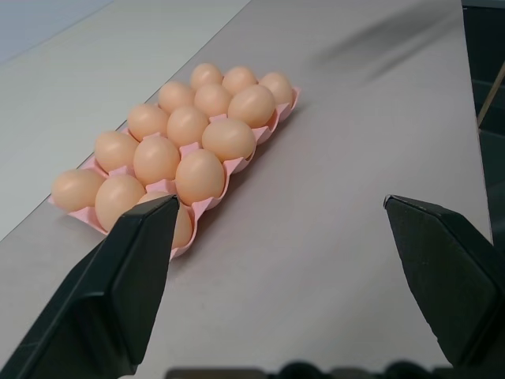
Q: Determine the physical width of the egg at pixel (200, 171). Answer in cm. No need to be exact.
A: about 4 cm
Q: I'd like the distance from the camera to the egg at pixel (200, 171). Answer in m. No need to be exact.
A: about 0.24 m
